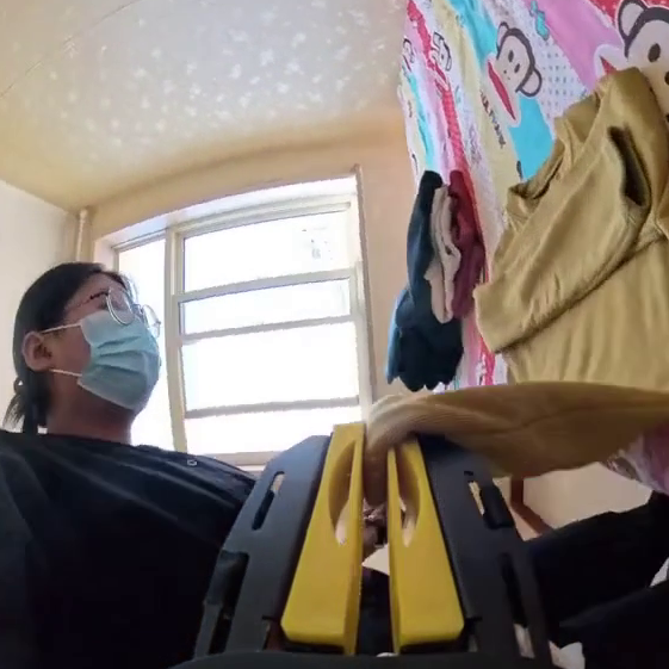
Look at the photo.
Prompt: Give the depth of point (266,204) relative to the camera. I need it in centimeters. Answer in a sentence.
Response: Looking through the camera, point (266,204) is about 287 cm away.

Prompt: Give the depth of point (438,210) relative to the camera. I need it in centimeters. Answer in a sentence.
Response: Looking through the camera, point (438,210) is about 107 cm away.

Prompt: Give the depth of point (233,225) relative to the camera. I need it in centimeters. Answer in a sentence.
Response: Looking through the camera, point (233,225) is about 296 cm away.

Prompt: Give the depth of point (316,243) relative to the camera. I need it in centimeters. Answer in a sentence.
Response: Looking through the camera, point (316,243) is about 285 cm away.

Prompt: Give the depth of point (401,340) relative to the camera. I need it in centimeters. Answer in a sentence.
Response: Looking through the camera, point (401,340) is about 130 cm away.

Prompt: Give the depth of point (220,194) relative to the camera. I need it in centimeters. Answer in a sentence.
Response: Looking through the camera, point (220,194) is about 270 cm away.

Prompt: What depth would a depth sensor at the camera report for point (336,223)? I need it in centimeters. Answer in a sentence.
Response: The distance between the camera and point (336,223) comes out to 286 cm.

